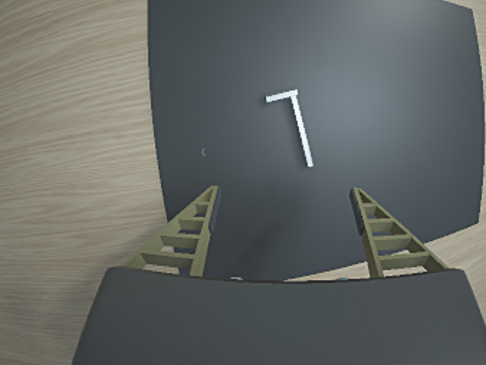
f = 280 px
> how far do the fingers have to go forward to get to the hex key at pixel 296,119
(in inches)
About 1.8 in along the axis.
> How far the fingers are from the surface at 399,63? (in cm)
Distance is 12.9 cm.
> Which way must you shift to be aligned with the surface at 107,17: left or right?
My answer: left.
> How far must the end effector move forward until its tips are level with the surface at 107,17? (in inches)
2.4 in or so.
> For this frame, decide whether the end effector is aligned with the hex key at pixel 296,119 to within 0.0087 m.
no
